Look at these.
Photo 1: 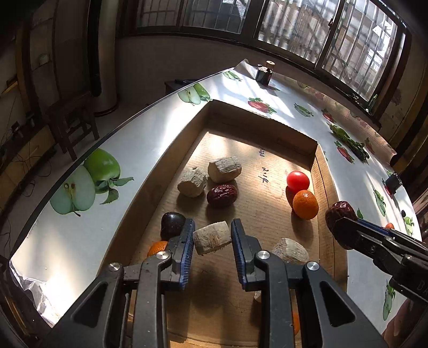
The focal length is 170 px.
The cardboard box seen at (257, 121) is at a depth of 25.3 centimetres.
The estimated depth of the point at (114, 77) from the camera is 128.9 centimetres.
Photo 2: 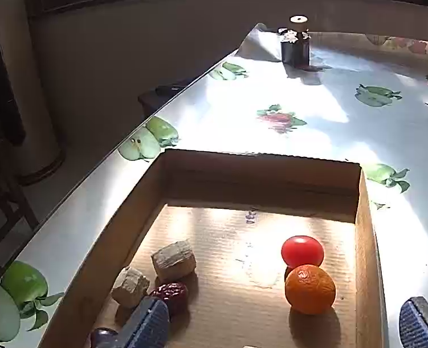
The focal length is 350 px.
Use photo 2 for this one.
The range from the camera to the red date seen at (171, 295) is 23.6 centimetres.
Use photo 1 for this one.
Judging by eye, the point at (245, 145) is 24.3 centimetres from the camera.
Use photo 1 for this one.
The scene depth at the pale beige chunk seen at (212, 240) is 10.3 centimetres.
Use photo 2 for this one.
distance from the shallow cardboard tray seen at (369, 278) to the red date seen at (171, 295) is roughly 14.0 centimetres
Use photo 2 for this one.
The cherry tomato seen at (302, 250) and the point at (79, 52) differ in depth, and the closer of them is the cherry tomato seen at (302, 250).
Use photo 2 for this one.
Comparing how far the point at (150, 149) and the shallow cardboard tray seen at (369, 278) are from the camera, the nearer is the shallow cardboard tray seen at (369, 278).
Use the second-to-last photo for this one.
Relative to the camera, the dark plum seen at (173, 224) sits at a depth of 12.8 centimetres.
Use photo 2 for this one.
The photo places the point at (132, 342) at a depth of 9.2 centimetres.
